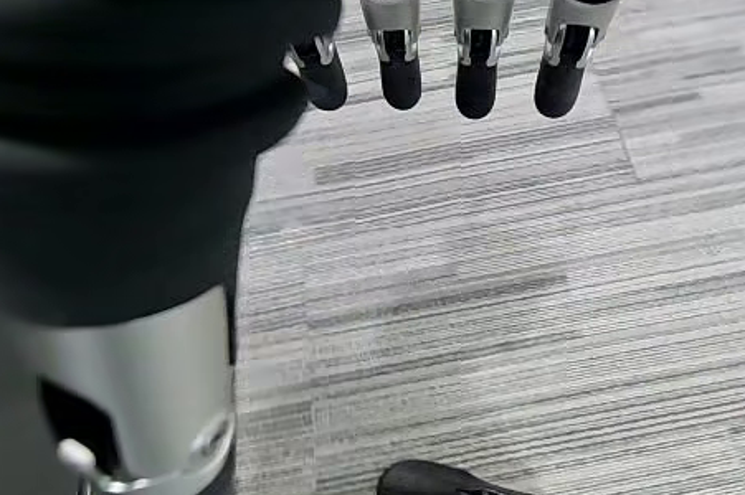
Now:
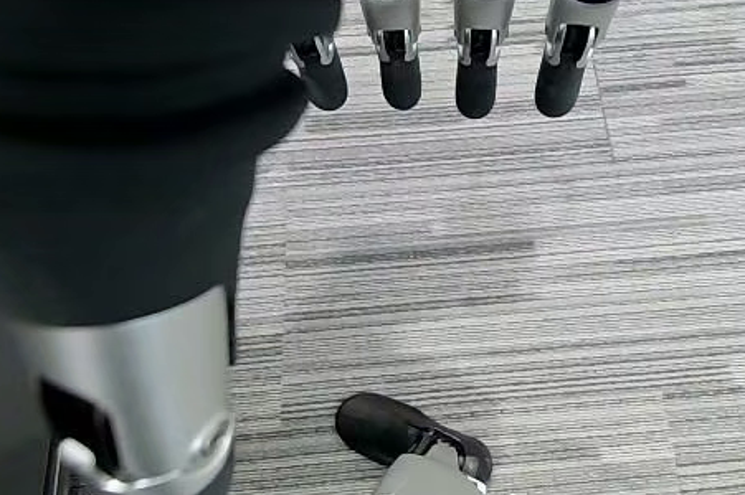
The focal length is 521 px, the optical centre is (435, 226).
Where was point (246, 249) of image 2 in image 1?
[265, 312]
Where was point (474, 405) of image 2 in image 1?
[527, 461]
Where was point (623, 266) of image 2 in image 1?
[665, 292]
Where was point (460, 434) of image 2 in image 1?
[517, 493]
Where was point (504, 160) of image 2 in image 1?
[524, 193]
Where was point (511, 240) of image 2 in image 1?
[542, 275]
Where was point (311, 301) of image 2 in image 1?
[338, 362]
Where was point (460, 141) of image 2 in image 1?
[475, 177]
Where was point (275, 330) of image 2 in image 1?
[302, 398]
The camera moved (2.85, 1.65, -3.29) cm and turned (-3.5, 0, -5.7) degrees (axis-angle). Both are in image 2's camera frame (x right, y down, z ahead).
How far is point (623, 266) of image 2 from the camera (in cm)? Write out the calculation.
Match in image 1: (665, 292)
Lens distortion: small
Corrected for the turn = (665, 292) rotated by (3.5, 0, 5.7) degrees = (657, 282)
Shift in x = 657 - 623 = 34 px
Pixels from centre = 657 - 435 = 222 px
Depth = (focal length * move right - pixels from centre * move ahead) / shift = (521 * 2.85 - 222 * (-3.29)) / 34 = (1484.85 - (-730.38)) / 34 = 2215.23 / 34 = 65.2 cm
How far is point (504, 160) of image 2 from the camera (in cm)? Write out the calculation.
Match in image 1: (524, 193)
Lens distortion: small
Corrected for the turn = (524, 193) rotated by (3.5, 0, 5.7) degrees = (529, 170)
Shift in x = 529 - 504 = 25 px
Pixels from centre = 529 - 435 = 94 px
Depth = (focal length * move right - pixels from centre * move ahead) / shift = (521 * 2.85 - 94 * (-3.29)) / 25 = (1484.85 - (-309.26)) / 25 = 1794.11 / 25 = 71.8 cm
